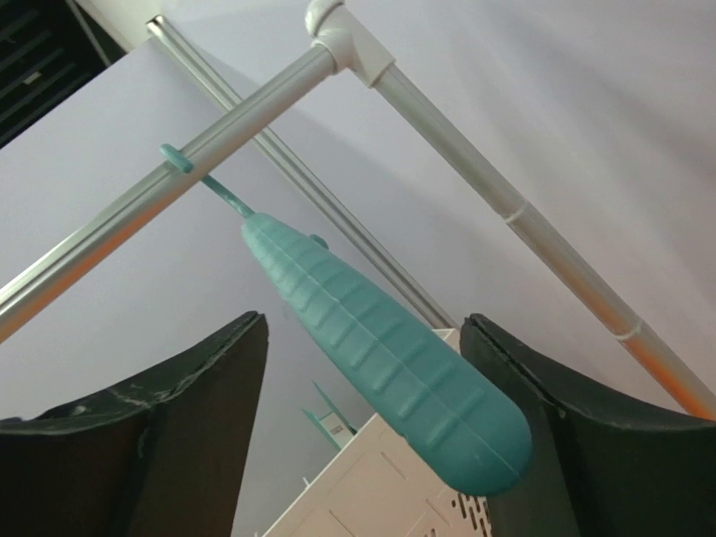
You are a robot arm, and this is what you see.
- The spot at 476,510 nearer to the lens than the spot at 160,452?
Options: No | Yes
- No
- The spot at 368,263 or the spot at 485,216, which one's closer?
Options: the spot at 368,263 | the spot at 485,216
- the spot at 485,216
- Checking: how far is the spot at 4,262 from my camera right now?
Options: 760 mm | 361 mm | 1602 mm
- 760 mm
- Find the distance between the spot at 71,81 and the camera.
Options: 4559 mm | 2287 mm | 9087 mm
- 2287 mm
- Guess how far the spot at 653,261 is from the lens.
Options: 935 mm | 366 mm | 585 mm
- 366 mm
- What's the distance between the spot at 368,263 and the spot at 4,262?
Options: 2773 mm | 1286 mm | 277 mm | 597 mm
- 597 mm
